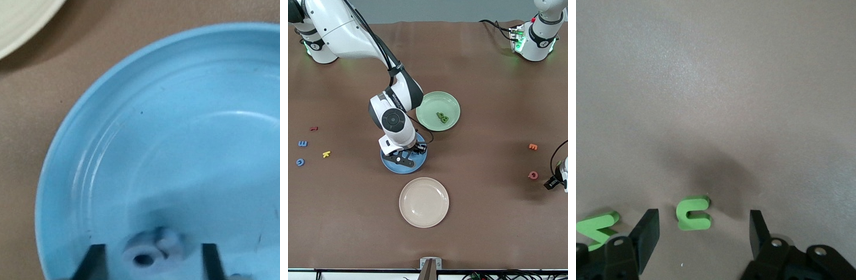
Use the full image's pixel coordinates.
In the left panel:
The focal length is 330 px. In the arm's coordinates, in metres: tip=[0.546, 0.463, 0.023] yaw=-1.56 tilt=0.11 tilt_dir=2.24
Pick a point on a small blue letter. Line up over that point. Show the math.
Small blue letter: pixel (153, 249)
Spot straight below the gripper: (153, 257)
Error right in the image ≈ 0.000 m
Error up in the image ≈ 0.003 m
Image right, in the arm's axes = (cos(yaw), sin(yaw)) = (cos(-1.56), sin(-1.56)) = (0.011, -1.000)
Image up, in the arm's axes = (-sin(yaw), cos(yaw)) = (1.000, 0.011)
Move = error right * image right + error up * image up = 0.000 * (0.011, -1.000) + 0.003 * (1.000, 0.011) = (0.003, 0.000) m
New position = tip + move = (0.546, 0.463) + (0.003, 0.000) = (0.549, 0.463) m
Length of the move = sqrt(0.003^2 + 0.000^2) = 0.003 m
Lined up to begin with (within 0.02 m)? 0.003 < 0.02, so yes
